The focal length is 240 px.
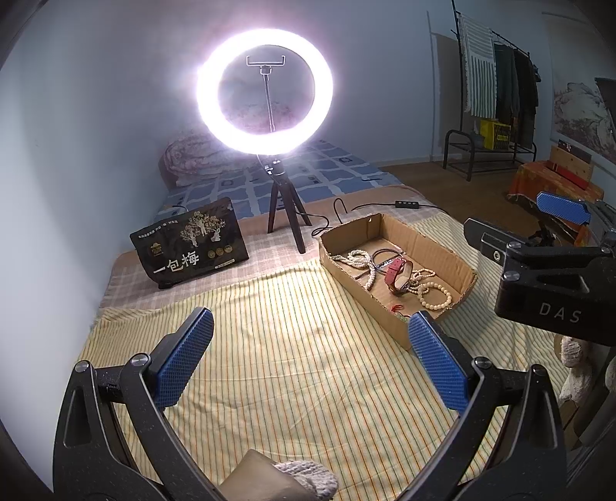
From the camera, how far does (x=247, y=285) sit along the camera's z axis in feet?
1.463

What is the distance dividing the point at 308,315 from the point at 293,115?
14.67 inches

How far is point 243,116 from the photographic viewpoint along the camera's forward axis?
393 mm

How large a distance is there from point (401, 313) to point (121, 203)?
34.53 inches

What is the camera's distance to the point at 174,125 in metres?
1.225

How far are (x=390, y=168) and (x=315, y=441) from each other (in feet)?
6.678

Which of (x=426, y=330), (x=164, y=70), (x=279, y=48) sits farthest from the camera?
(x=164, y=70)

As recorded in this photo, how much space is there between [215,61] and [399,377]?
56.2cm

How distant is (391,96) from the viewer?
160.8 centimetres

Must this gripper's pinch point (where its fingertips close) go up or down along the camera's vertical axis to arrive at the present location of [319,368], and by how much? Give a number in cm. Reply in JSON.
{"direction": "down", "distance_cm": 13.8}

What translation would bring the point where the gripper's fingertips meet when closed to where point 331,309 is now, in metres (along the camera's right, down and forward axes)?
(0.039, 0.074, 0.252)

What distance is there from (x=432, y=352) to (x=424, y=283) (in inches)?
13.87

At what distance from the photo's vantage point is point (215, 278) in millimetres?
477

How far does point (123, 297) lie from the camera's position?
0.437 m

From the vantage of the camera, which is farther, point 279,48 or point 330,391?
point 279,48

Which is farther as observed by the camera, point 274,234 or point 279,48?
point 274,234

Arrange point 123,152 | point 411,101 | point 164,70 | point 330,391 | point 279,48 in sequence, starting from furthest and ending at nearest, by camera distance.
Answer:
1. point 411,101
2. point 164,70
3. point 123,152
4. point 279,48
5. point 330,391

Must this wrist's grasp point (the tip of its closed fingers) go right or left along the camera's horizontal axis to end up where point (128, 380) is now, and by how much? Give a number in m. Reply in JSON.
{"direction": "left", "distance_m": 0.055}

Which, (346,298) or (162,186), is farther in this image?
(162,186)

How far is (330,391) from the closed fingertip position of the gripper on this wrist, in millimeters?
211

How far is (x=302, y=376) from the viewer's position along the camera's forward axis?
0.288 metres

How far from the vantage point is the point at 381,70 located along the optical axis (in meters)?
1.459

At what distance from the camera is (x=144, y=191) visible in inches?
32.08

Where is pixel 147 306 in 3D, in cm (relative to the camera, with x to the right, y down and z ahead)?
(-34.7, 13.7, 41.3)

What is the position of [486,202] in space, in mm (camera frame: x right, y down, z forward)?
(1224, -278, 1287)

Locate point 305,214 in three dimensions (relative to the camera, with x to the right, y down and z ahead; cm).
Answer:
(-0.8, -7.3, 59.4)

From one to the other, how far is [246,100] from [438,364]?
0.470 m
